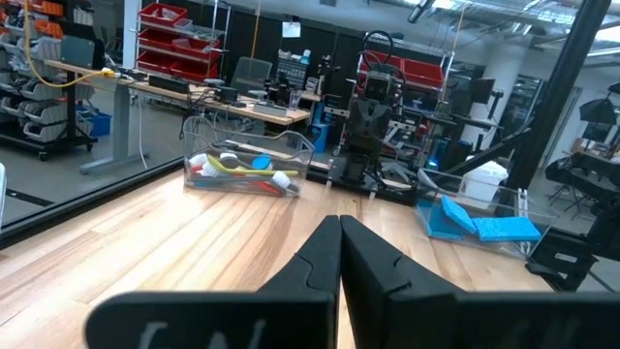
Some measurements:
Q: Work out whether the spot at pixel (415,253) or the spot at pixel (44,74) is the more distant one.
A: spot at pixel (44,74)
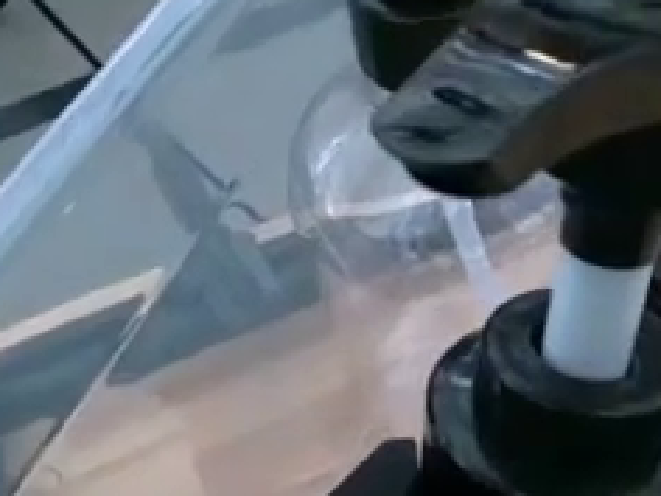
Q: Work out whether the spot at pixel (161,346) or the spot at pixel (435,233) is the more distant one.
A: spot at pixel (161,346)
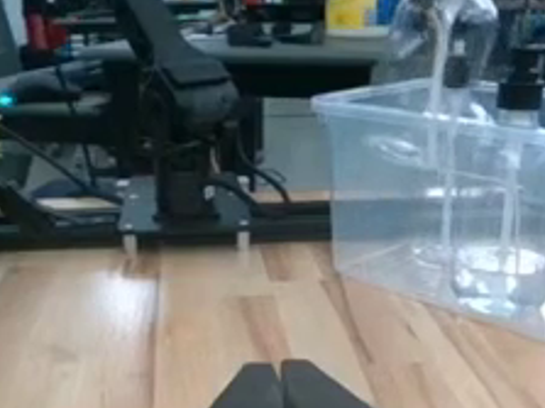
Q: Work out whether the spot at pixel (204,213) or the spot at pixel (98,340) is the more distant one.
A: spot at pixel (204,213)
